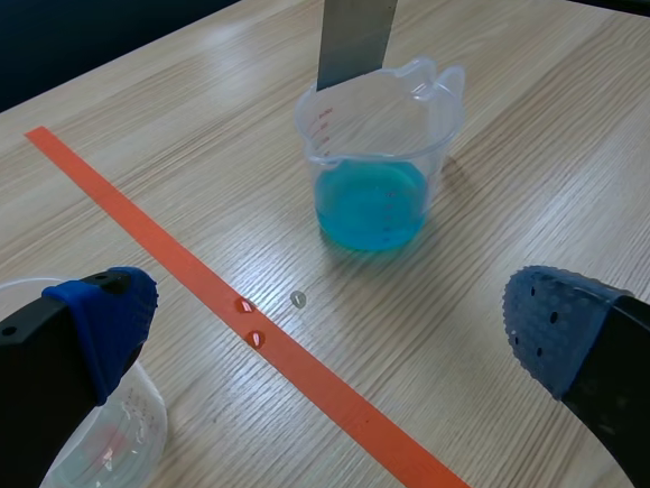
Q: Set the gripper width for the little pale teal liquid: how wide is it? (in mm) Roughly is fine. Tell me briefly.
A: Just about 66 mm.
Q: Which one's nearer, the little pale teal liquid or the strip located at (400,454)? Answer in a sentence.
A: The strip is in front.
